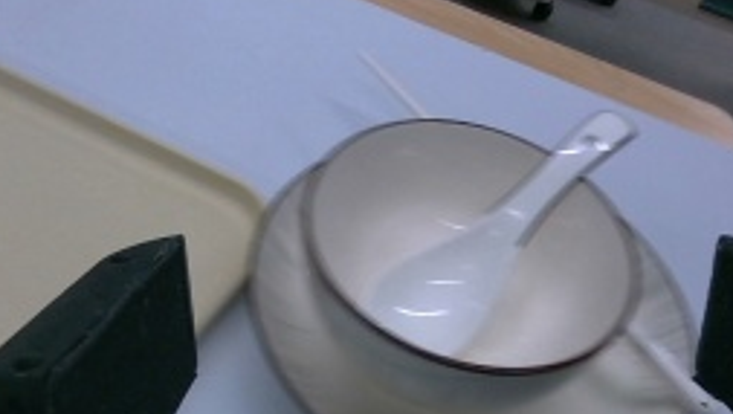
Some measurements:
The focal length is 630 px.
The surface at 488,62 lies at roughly 0.434 meters from the camera.
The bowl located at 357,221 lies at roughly 0.242 meters from the camera.
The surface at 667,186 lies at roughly 0.366 meters from the camera.
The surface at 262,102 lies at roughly 0.359 meters from the camera.
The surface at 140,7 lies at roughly 0.411 meters from the camera.
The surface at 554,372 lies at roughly 0.176 meters from the camera.
